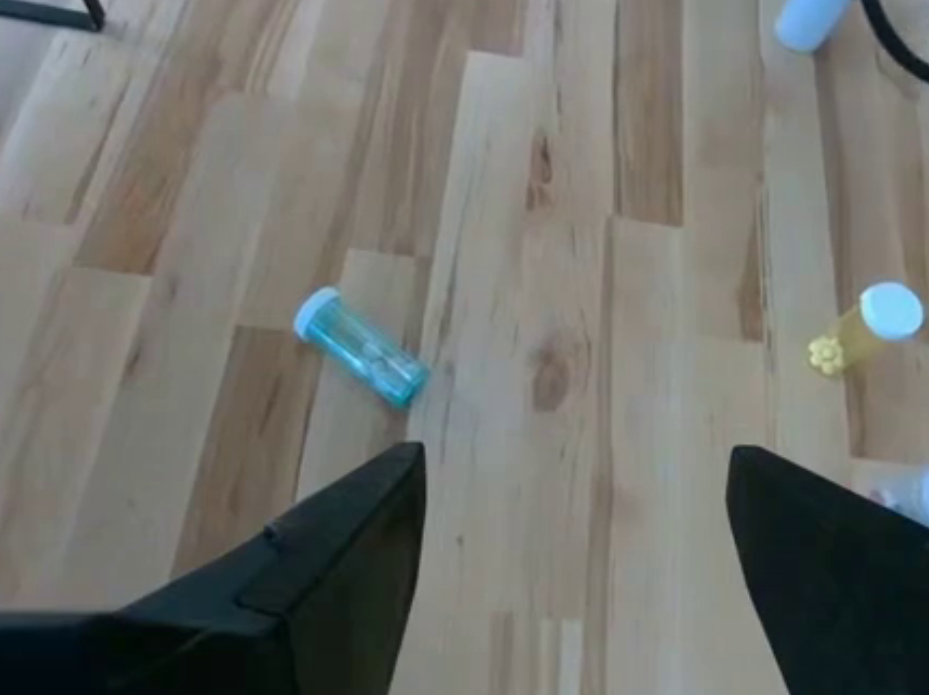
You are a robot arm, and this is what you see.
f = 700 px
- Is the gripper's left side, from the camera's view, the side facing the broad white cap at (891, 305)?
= no
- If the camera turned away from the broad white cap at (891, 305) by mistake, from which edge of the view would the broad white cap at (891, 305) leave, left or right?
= right
